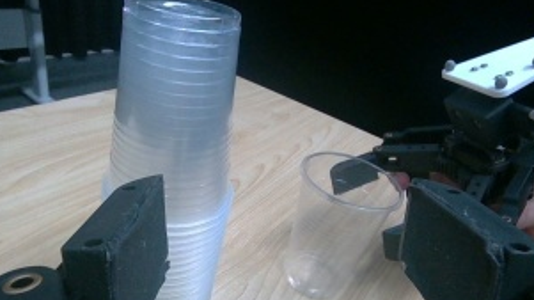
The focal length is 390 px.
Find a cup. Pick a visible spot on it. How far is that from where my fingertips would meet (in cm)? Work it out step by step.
Where the fingertips would meet: at (282, 217), depth ~ 11.4 cm
Cup: at (350, 189), depth ~ 29.3 cm
Ahead = object depth - fingertip depth = 29.3 - 11.4 = 17.9 cm
Right of the fingertips ~ 6.6 cm
Down from the fingertips ~ -1.0 cm
Straight-line distance = sqrt(ahead**2 + right**2 + down**2) = sqrt(17.9**2 + 6.6**2 + (-1.0)**2) = 19.1 cm
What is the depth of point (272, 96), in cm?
63.9
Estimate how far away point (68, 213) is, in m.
0.31
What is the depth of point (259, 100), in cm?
61.2
